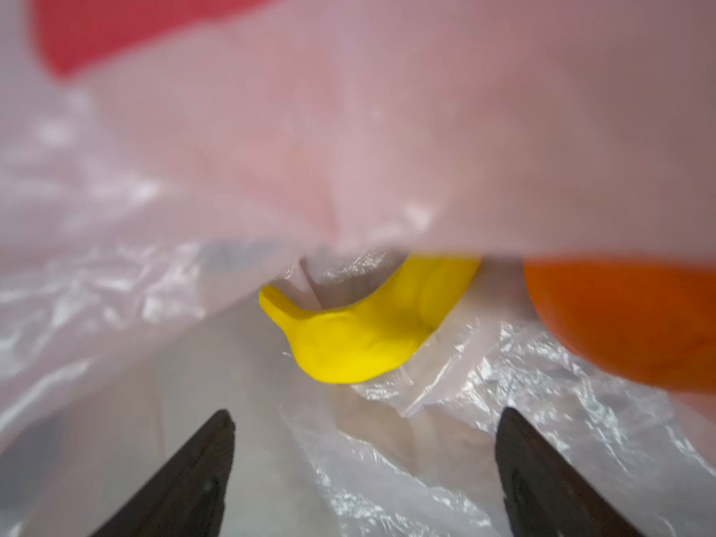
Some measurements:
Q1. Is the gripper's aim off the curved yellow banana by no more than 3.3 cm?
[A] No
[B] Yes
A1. [B]

